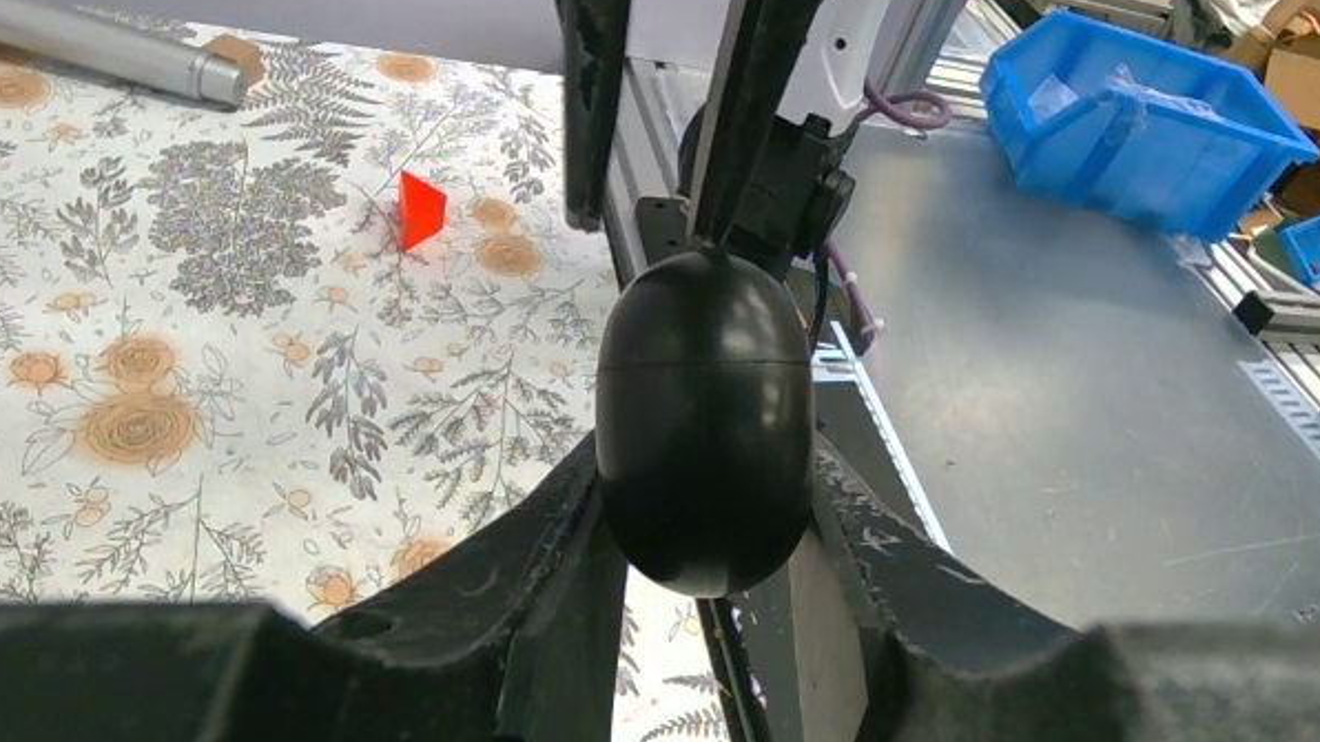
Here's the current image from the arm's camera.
Q: Along its longest axis, how long is the blue bin @ 1141,129?
A) 52.9 centimetres
B) 13.1 centimetres
C) 26.3 centimetres
A: C
